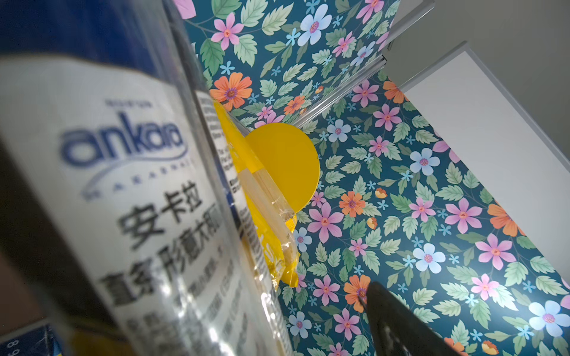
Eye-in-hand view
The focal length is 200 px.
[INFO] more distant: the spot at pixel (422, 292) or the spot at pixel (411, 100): the spot at pixel (411, 100)
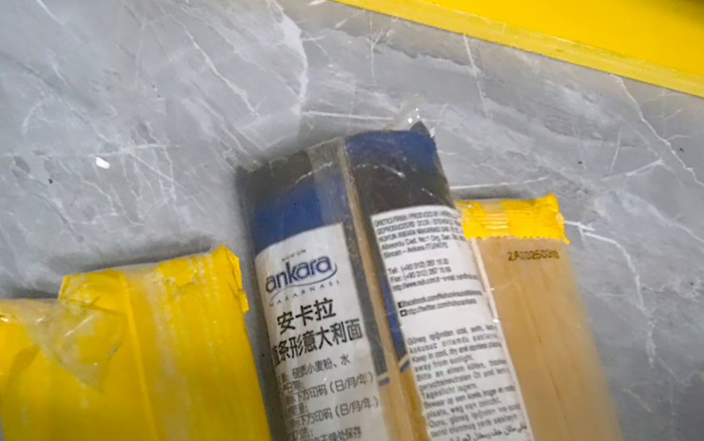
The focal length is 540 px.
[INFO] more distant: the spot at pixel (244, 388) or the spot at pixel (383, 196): the spot at pixel (383, 196)
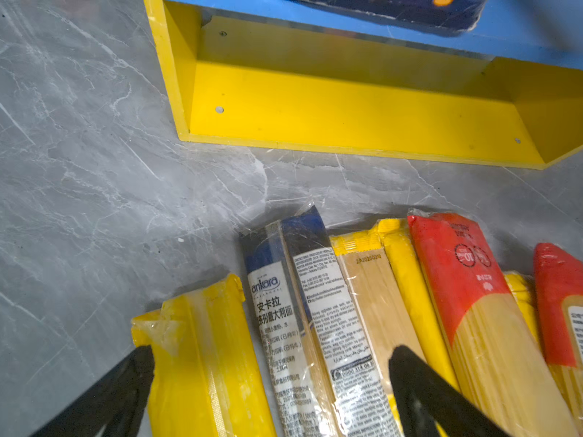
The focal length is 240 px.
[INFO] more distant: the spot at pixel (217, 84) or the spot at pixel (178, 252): the spot at pixel (217, 84)
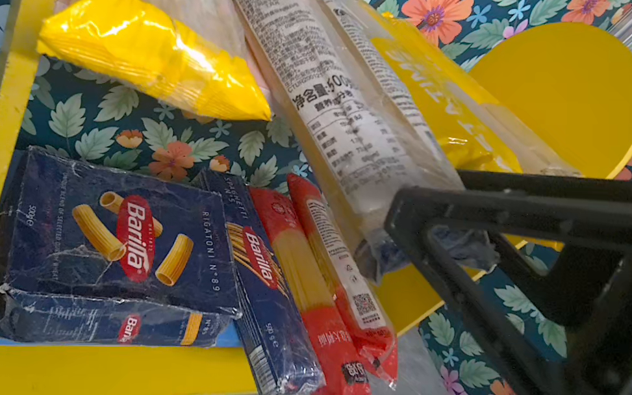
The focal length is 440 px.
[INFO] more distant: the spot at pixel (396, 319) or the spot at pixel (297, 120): the spot at pixel (396, 319)
